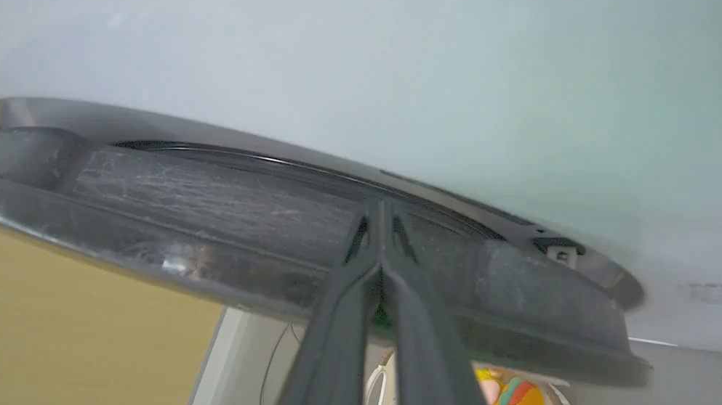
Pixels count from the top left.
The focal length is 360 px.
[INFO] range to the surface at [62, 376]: 743 millimeters
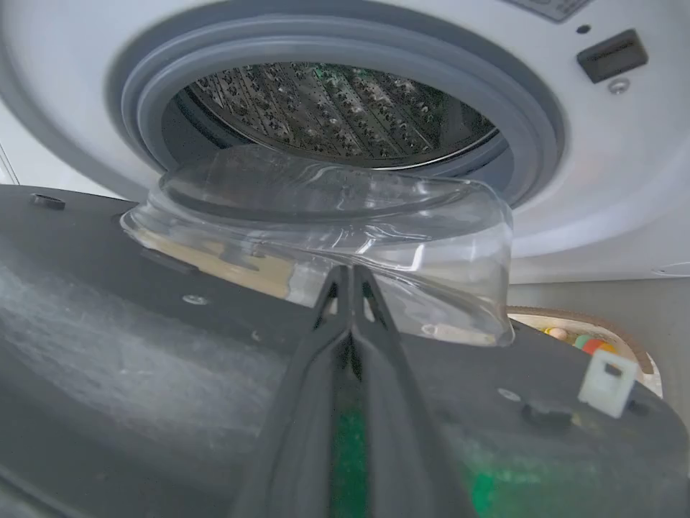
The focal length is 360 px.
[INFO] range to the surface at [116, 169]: 322 millimeters
